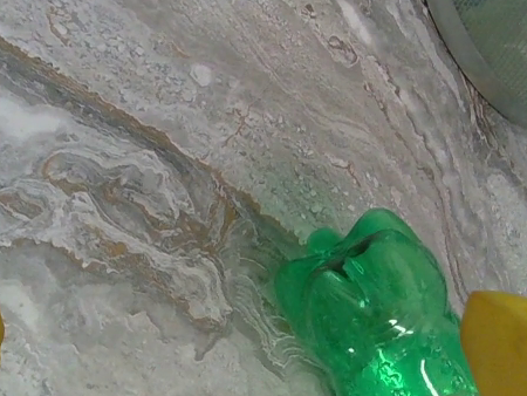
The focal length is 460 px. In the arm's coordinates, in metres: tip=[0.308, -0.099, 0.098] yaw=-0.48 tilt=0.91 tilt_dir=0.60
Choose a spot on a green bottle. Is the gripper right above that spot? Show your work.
Green bottle: pixel (363, 301)
Where the gripper would land: (107, 313)
Offset right in the image ≈ 0.075 m
Offset up in the image ≈ 0.004 m
Image right, in the arm's axes = (cos(yaw), sin(yaw)) = (cos(-0.48), sin(-0.48)) = (0.887, -0.462)
Image up, in the arm's axes = (-sin(yaw), cos(yaw)) = (0.462, 0.887)
Move = offset right · image right + offset up · image up = 0.075 · (0.887, -0.462) + 0.004 · (0.462, 0.887) = (0.068, -0.031) m
Goal = tip + move = (0.308, -0.099) + (0.068, -0.031) = (0.376, -0.130) m
Distance to move = √(0.068² + (-0.031)²) = 0.075 m
Lined up (within 0.02 m)? 0.075 ≥ 0.02, so no
